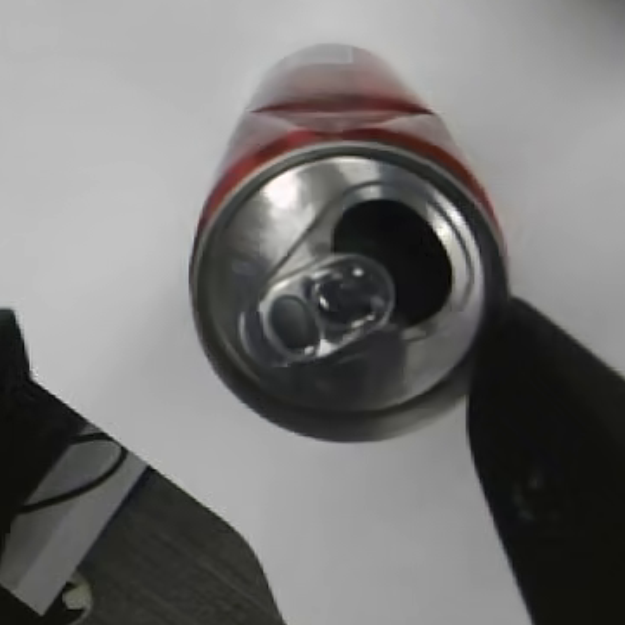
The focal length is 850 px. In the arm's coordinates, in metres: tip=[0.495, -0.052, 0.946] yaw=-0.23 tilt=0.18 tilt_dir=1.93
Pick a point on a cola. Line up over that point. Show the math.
Cola: at (347, 279)
Going straight down, the gripper lands at: (264, 324)
Gap right in the image ≈ 0.013 m
Gap up in the image ≈ 0.008 m
Image right, in the arm's axes = (cos(yaw), sin(yaw)) = (cos(-0.23), sin(-0.23)) = (0.974, -0.228)
Image up, in the arm's axes = (-sin(yaw), cos(yaw)) = (0.228, 0.974)
Move = gap right * image right + gap up * image up = 0.013 * (0.974, -0.228) + 0.008 * (0.228, 0.974) = (0.014, 0.005) m
New position = tip + move = (0.495, -0.052) + (0.014, 0.005) = (0.509, -0.047) m
Length of the move = sqrt(0.014^2 + 0.005^2) = 0.015 m
Lined up before moving (within 0.02 m)? 0.015 < 0.02, so yes
